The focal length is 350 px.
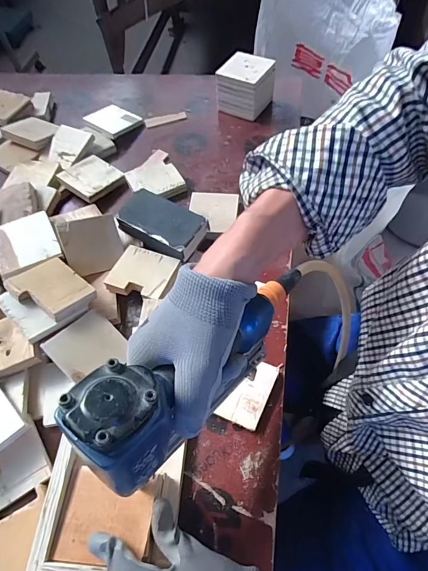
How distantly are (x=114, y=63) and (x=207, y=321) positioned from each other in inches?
71.79

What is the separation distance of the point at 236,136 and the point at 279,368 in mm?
505

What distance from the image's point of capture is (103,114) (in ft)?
2.551

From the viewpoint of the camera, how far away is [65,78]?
0.882 metres

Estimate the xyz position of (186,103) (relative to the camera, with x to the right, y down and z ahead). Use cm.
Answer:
(-5.8, -39.3, 85.1)

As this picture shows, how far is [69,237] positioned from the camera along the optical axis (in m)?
0.536

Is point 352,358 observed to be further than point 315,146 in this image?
Yes

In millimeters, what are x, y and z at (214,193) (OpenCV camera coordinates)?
(2, -153, 646)

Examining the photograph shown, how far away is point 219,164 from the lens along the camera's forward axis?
716mm

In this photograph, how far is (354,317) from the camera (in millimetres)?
559

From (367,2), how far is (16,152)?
0.964 metres

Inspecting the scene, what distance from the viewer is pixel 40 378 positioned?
470mm

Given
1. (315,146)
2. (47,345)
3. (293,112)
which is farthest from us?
(293,112)

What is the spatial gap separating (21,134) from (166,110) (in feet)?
0.986

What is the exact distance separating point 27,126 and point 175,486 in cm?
73.3

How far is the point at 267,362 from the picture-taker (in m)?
0.470

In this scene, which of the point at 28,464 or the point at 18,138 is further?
the point at 18,138

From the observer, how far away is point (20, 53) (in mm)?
2234

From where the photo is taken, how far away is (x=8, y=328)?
482 millimetres

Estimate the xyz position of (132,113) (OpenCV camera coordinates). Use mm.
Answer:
(-173, -356, 815)

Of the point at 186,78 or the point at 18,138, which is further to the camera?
the point at 186,78

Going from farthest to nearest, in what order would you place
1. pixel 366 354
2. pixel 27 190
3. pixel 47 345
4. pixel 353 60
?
pixel 353 60, pixel 27 190, pixel 47 345, pixel 366 354

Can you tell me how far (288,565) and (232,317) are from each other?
1.396 ft
